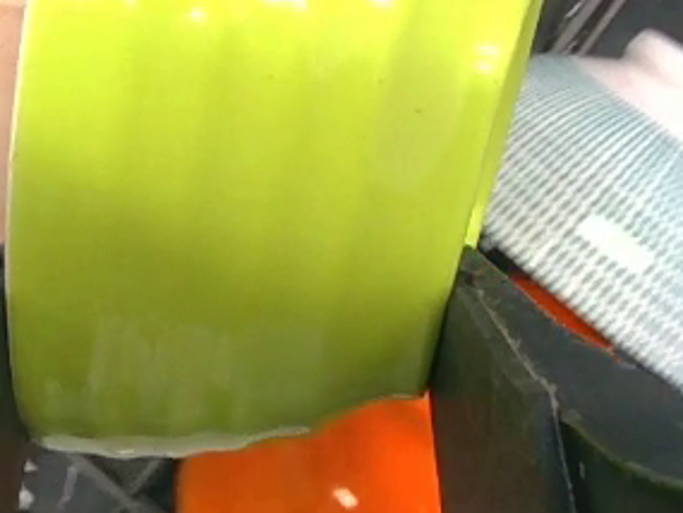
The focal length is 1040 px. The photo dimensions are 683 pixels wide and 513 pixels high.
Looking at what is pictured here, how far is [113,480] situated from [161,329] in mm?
252

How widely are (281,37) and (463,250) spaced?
0.139ft

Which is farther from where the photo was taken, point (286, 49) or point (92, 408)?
point (92, 408)

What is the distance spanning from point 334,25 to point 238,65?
11 millimetres

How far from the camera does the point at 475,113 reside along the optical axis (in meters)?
0.115

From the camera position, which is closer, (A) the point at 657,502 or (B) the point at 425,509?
(A) the point at 657,502

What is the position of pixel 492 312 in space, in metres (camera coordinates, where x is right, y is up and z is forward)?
(0.016, -0.006, 0.114)

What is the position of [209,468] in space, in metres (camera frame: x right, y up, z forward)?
(-0.029, -0.046, 0.233)

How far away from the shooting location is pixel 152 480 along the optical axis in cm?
35.5

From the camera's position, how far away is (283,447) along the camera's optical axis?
0.722 ft

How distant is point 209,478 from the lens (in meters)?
0.232

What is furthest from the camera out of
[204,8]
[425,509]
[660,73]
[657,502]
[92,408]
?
[660,73]

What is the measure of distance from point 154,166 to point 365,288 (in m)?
0.028

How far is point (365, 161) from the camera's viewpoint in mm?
111

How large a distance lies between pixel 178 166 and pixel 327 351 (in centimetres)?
3.0

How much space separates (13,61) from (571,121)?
13.2cm

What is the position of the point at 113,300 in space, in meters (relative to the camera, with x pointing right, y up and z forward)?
(-0.025, -0.005, 0.115)

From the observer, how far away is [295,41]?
10.5cm

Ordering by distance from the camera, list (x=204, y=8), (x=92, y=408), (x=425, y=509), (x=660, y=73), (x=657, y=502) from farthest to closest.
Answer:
1. (x=660, y=73)
2. (x=425, y=509)
3. (x=92, y=408)
4. (x=204, y=8)
5. (x=657, y=502)

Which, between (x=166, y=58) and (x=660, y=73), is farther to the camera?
(x=660, y=73)

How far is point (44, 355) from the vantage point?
0.120 meters

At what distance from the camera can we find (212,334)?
119 mm

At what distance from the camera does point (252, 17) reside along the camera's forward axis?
0.103 metres
